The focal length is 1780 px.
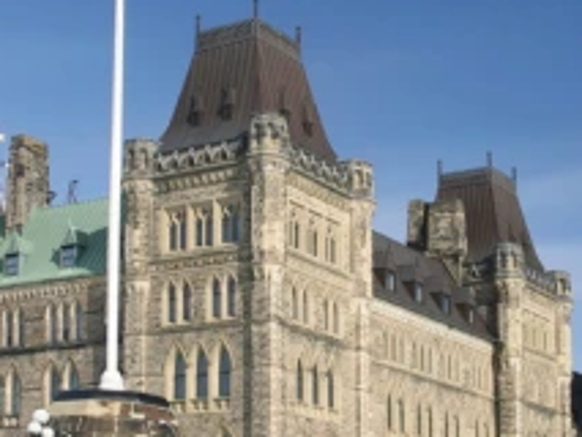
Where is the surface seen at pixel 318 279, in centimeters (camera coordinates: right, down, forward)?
(107, 241, 6977)

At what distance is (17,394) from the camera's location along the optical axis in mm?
73319

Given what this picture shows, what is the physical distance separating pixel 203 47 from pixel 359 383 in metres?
15.3

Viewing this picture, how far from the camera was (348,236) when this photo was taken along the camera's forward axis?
72745mm

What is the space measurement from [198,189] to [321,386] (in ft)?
29.6

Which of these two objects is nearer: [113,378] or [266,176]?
[113,378]

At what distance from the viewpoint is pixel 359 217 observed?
239ft

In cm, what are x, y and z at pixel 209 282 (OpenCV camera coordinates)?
(-309, 242, 6750)

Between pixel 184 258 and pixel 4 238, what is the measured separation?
1375 centimetres

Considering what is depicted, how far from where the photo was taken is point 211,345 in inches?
2647

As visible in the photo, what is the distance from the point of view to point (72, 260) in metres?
73.3

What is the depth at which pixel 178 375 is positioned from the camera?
6800cm

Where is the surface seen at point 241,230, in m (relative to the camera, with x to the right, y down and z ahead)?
(-1.84, 0.46, 66.97)

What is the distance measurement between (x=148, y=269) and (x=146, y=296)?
3.56ft

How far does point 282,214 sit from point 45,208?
1622 centimetres

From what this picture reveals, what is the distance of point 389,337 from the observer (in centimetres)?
7669

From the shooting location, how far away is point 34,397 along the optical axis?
237 ft

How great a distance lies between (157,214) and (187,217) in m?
1.46

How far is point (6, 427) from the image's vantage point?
2883 inches

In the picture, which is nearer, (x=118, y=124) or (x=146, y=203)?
(x=118, y=124)
